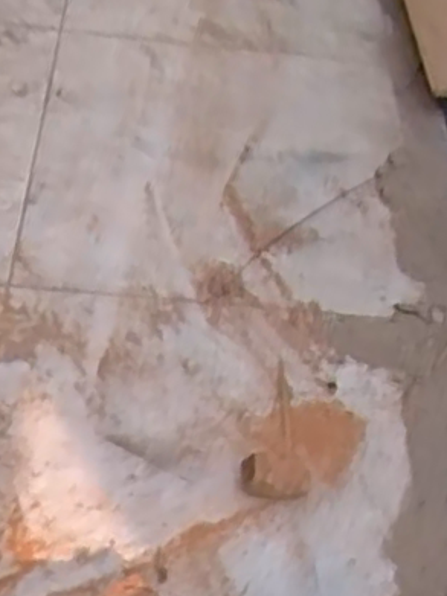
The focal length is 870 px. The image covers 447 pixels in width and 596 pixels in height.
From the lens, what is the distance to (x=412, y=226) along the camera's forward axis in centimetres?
93.3

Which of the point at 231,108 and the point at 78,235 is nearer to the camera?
the point at 78,235

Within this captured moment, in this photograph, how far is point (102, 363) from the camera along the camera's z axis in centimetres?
76.3

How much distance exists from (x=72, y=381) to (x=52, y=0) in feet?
1.951

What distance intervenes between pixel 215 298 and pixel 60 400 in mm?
186

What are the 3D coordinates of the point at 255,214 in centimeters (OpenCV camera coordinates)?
(3.2, -8.5, 91.1)

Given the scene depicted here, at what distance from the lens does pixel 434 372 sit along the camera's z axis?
797mm

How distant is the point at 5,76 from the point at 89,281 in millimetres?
333

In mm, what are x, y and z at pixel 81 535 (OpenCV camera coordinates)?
(-109, 183, 649)

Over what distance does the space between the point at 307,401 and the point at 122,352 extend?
0.555ft

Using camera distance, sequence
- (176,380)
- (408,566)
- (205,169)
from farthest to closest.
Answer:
(205,169) → (176,380) → (408,566)

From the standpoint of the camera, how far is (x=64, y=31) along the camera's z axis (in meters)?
1.104

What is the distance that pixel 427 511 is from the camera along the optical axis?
70.2 cm

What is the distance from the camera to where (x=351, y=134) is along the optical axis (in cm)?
100.5

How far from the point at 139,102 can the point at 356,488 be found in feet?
1.733

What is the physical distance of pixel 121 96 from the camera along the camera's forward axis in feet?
3.202

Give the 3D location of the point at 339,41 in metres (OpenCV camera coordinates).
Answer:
(0.143, -0.317, 1.135)

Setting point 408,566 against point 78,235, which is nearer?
point 408,566

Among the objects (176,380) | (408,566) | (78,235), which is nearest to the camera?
(408,566)

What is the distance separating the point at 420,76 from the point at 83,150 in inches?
16.16

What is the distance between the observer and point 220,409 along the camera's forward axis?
750 mm

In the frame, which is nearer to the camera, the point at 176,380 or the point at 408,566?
the point at 408,566

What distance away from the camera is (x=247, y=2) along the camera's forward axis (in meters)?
1.192
